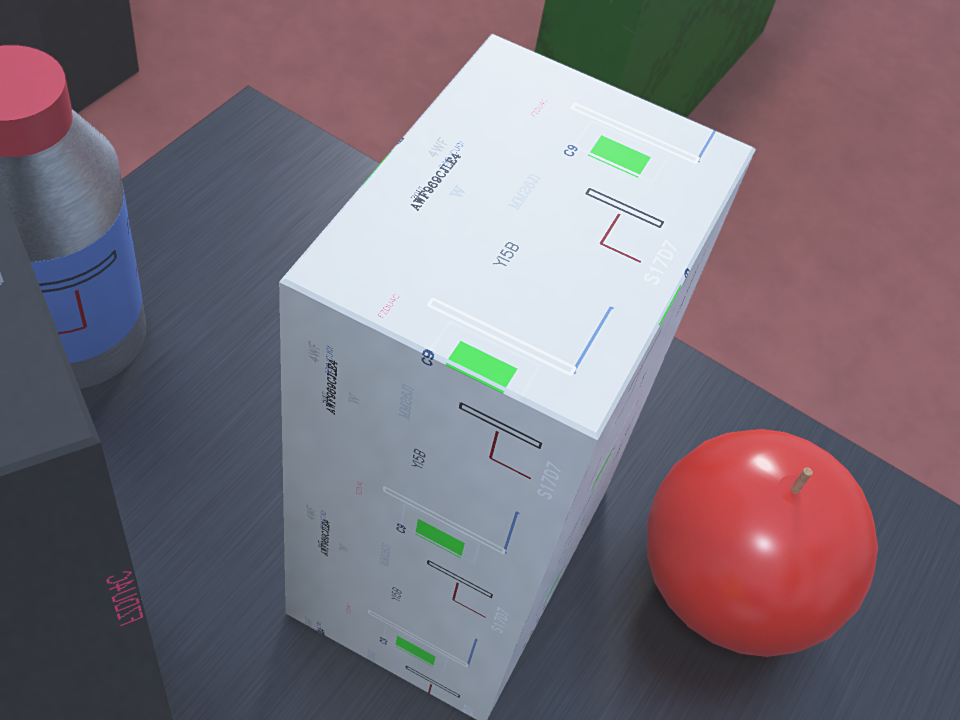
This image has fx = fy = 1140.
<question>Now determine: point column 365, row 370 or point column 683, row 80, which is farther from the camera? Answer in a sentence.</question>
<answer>Point column 683, row 80, it's more distant.</answer>
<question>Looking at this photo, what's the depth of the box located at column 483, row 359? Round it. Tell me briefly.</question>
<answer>Close to 21 centimetres.</answer>
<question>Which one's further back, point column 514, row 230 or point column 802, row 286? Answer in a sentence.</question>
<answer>Point column 802, row 286 sits farther back.</answer>
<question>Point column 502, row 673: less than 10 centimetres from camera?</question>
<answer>No</answer>
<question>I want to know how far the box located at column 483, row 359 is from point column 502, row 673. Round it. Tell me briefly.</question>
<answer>About 12 centimetres.</answer>
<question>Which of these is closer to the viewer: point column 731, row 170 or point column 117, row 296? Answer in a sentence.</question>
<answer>Point column 731, row 170 is closer.</answer>
